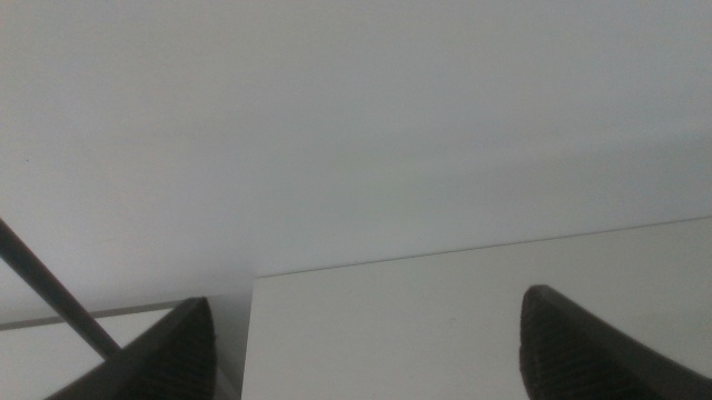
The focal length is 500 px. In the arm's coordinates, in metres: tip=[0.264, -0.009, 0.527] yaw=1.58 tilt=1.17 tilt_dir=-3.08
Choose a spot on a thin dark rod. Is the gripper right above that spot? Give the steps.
Thin dark rod: at (50, 295)
Going straight down, the gripper lands: below the image
Error right in the image ≈ -0.317 m
Error up in the image ≈ 0.210 m
Image right, in the arm's axes = (cos(yaw), sin(yaw)) = (cos(1.58), sin(1.58)) = (-0.009, 1.000)
Image up, in the arm's axes = (-sin(yaw), cos(yaw)) = (-1.000, -0.009)
Move = error right × image right + error up × image up = -0.317 × (-0.009, 1.000) + 0.210 × (-1.000, -0.009) = (-0.207, -0.319) m
Target = tip + move = (0.264, -0.009) + (-0.207, -0.319) = (0.057, -0.328) m
Distance to move = √((-0.207)² + (-0.319)²) = 0.380 m
Lined up (within 0.02 m)? 0.380 ≥ 0.02, so no
